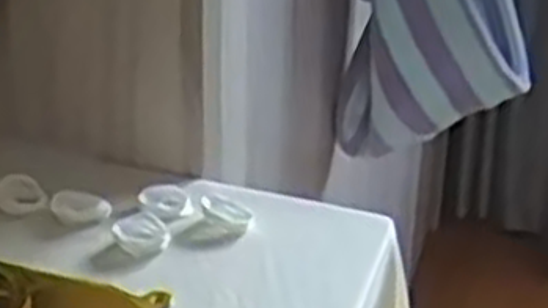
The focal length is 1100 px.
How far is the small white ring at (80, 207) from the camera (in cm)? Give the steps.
Opposite edges: (48, 204), (112, 213)
Real size ≈ 3.8 cm
Apparent size = √((112 - 48)² + (213 - 204)²) = 65 px
Distance = focal length · real size / apparent size = 1100 · 3.8 / 65 = 64.3 cm
